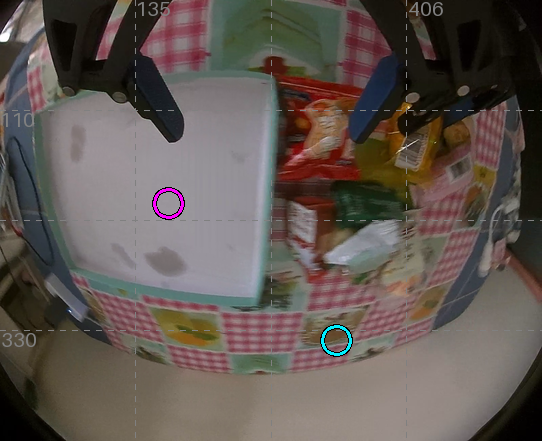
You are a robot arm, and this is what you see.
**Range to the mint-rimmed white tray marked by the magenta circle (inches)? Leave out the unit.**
7.6

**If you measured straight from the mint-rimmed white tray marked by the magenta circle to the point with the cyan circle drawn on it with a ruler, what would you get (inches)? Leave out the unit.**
14.3

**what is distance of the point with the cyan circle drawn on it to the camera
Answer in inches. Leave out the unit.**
12.2

